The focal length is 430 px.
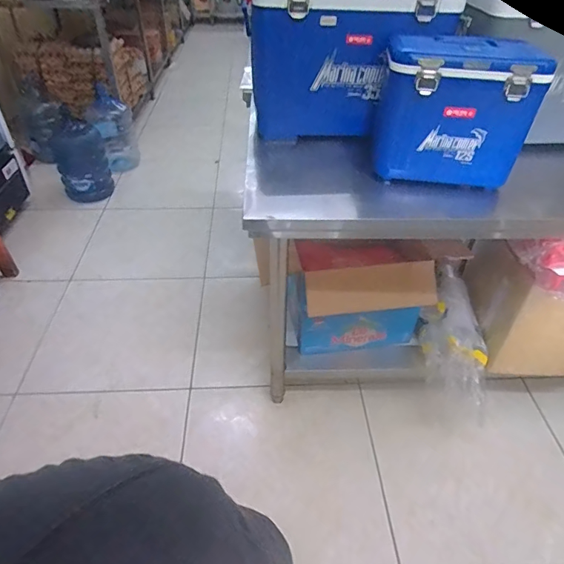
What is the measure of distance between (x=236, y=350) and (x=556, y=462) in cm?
116.6

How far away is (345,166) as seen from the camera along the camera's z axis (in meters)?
1.241

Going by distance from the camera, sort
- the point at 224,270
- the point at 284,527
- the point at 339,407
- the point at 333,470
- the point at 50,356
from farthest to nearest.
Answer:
1. the point at 224,270
2. the point at 50,356
3. the point at 339,407
4. the point at 333,470
5. the point at 284,527

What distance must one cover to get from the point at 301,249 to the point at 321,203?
26.3 centimetres

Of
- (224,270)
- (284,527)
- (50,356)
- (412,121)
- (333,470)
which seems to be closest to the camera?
(412,121)

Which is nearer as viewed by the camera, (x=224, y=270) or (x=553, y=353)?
(x=553, y=353)

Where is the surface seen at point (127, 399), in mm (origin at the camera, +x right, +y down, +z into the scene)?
(-563, 428, 1544)

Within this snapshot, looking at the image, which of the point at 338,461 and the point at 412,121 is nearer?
the point at 412,121

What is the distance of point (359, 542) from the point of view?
116.0 cm

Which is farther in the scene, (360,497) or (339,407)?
(339,407)

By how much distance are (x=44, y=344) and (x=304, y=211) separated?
131.6 cm

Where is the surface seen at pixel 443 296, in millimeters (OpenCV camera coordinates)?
(562, 50, 1481)

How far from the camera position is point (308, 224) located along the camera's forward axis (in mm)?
976

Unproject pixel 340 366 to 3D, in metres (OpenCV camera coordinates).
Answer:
(0.207, 0.300, 1.503)

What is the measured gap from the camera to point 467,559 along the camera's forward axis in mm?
1151

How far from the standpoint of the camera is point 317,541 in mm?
1150

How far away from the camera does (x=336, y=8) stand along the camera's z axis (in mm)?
1027

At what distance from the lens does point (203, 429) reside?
1.477 metres

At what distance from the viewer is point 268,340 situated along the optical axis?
1631mm

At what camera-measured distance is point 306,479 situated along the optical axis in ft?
4.239

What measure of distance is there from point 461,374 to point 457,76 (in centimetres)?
83.0

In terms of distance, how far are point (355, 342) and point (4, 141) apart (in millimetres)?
2223

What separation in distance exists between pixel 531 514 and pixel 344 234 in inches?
40.23
